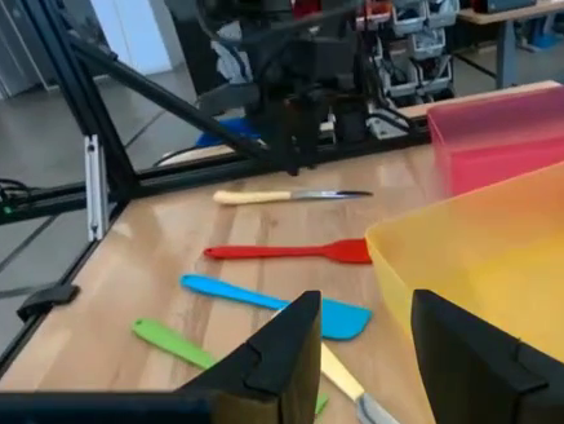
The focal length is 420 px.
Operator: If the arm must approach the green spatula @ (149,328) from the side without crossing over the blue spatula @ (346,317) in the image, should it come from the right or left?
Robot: left
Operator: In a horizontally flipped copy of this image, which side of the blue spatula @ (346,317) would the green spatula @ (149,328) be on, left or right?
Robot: right
